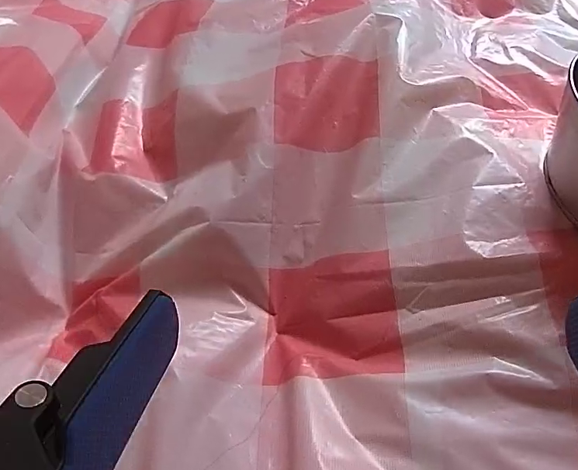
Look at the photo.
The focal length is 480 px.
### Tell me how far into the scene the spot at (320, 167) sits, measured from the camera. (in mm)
210 mm

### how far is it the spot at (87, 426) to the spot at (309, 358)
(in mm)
111 mm

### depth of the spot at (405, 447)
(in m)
0.144 m

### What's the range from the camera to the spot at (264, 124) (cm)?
21.8 cm

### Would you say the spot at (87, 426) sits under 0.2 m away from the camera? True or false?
True

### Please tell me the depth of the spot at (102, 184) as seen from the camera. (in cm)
23.1 cm

